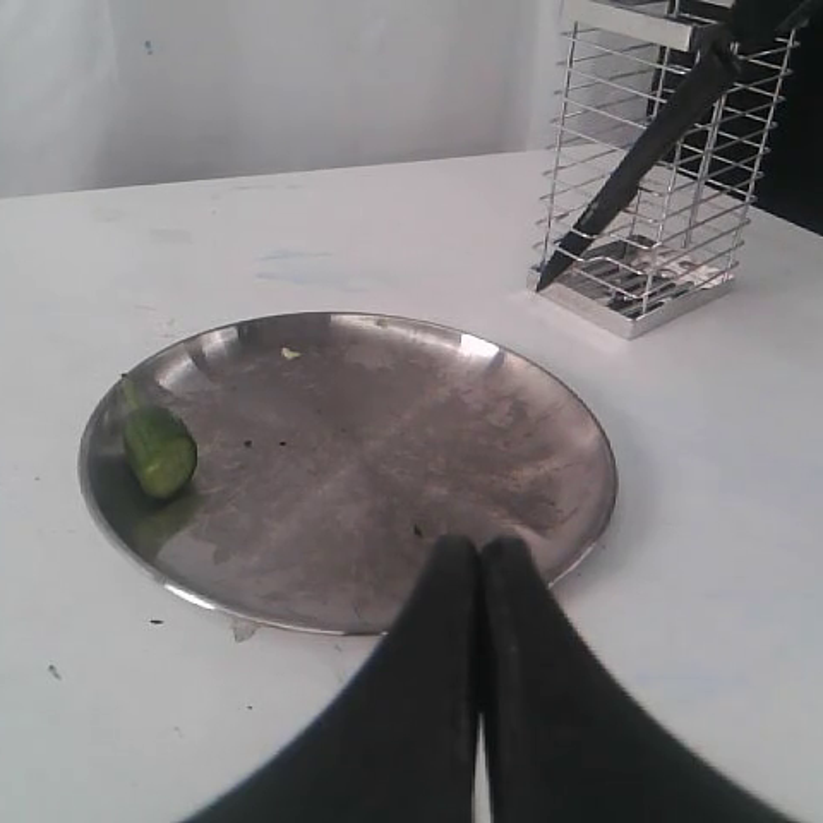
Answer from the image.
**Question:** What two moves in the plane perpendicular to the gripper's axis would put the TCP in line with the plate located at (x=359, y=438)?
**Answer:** In the tool frame, pointing the fingers straight at the plate located at (x=359, y=438) calls for a shift of 62 millimeters to the left and 124 millimeters down.

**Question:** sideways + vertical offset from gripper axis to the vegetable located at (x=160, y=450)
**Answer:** Go 144 millimeters to the left and 99 millimeters down.

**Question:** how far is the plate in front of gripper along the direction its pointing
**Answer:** 322 millimeters ahead.

